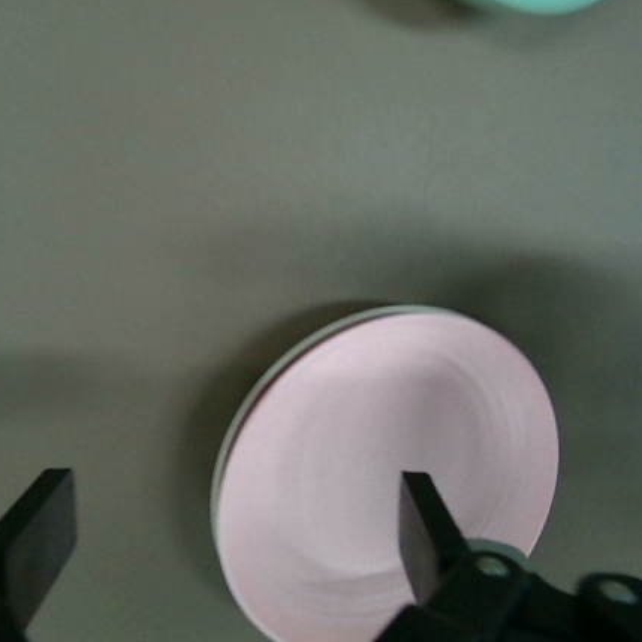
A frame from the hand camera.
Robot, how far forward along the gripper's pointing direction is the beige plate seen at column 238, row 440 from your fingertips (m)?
Looks like 0.105 m.
